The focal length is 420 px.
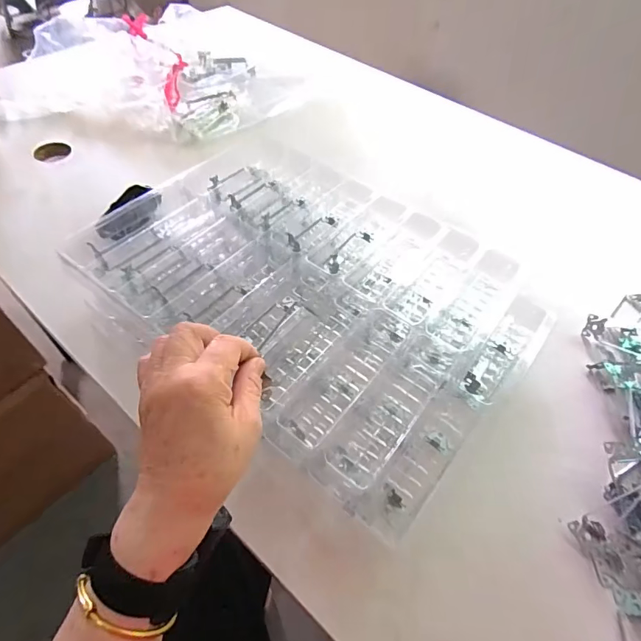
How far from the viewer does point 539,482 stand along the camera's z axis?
431 mm

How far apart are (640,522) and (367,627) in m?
0.279

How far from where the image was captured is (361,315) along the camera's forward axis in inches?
18.14

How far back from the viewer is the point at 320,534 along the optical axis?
39.0 centimetres

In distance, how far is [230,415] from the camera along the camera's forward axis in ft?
0.911

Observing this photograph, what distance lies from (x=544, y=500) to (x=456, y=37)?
1.506 meters

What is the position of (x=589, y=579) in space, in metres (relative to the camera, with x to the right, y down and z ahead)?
(0.245, 0.235, 0.381)

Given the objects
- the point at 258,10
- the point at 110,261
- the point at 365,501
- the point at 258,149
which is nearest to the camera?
the point at 365,501

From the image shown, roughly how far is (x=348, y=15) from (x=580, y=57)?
91.0cm

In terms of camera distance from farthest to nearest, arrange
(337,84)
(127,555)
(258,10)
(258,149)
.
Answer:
(258,10) → (337,84) → (258,149) → (127,555)

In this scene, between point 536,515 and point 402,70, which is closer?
point 536,515

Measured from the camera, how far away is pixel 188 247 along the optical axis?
50.5 cm

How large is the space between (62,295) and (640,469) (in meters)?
0.662

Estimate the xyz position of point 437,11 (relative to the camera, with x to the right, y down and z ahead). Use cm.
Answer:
(39.6, -104.8, 142.1)

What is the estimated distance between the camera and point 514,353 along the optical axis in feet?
1.576

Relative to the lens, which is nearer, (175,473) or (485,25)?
(175,473)

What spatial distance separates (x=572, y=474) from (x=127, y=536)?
0.428m

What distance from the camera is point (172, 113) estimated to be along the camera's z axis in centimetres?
76.8

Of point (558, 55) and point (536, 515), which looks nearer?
point (536, 515)

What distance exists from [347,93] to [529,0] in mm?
723

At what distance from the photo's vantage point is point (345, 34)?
5.476 ft

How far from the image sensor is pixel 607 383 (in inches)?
19.66

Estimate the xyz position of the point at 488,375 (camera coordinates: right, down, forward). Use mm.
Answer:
(186, 61, 464)
